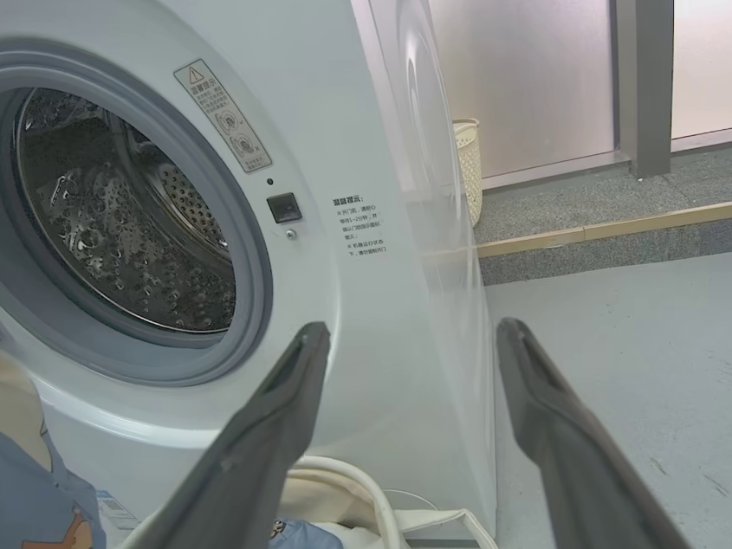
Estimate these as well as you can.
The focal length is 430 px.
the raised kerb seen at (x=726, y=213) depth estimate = 83 cm
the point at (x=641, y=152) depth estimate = 103 cm
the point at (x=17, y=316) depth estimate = 49 cm
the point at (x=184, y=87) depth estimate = 32 cm
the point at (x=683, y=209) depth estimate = 86 cm
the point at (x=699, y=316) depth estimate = 74 cm
